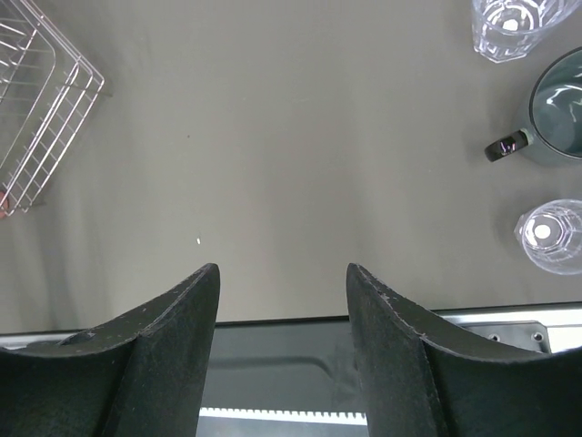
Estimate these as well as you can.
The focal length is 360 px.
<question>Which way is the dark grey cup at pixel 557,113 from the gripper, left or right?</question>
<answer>right</answer>
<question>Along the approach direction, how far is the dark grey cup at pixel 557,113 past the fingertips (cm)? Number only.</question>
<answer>22.6</answer>
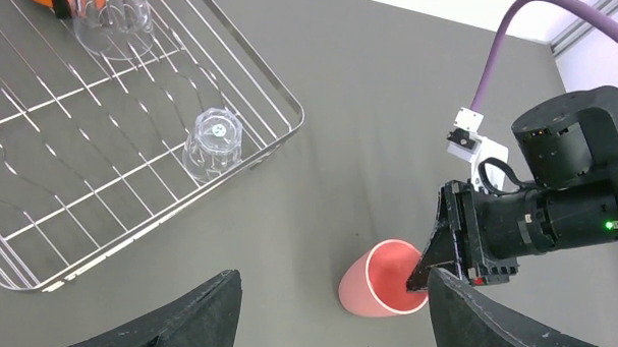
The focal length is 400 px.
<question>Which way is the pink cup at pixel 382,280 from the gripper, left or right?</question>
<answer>right</answer>
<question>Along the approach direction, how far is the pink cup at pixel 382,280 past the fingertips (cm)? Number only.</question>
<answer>17.0</answer>
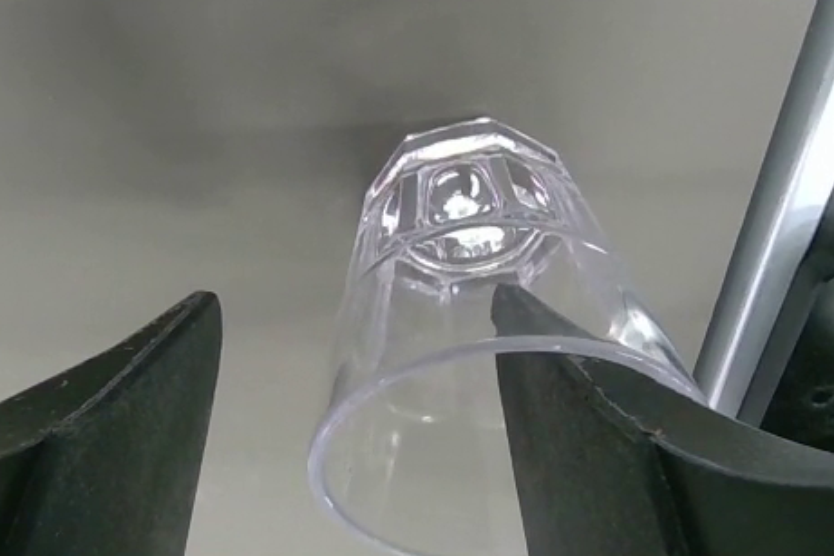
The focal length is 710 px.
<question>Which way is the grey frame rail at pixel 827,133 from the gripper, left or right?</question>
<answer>right</answer>
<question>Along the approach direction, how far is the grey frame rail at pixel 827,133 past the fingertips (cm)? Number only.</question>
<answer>3.2</answer>
